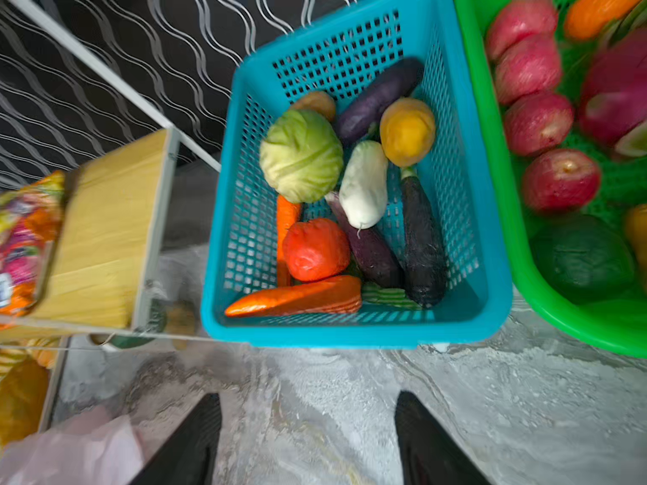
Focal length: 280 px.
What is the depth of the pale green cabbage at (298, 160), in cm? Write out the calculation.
Real size ≈ 9.2 cm
Edges: (272, 187), (332, 127)
Size in the image = √((332 - 272)² + (187 - 127)²) = 85 px
Depth = focal length × real size / size in the image = 280 × 9.2 / 85 = 30.3 cm
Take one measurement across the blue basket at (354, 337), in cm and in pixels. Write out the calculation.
Real size ≈ 26.6 cm
Edges: (220, 174), (489, 174)
Size in the image = 489 - 220 = 269 px
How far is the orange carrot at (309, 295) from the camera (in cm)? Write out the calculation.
Real size ≈ 11.9 cm
Edges: (242, 298), (361, 293)
Size in the image = √((361 - 242)² + (298 - 293)²) = 119 px
Depth = focal length × real size / size in the image = 280 × 11.9 / 119 = 28.0 cm
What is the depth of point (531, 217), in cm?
26.3
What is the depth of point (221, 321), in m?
0.275
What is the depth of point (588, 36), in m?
0.281
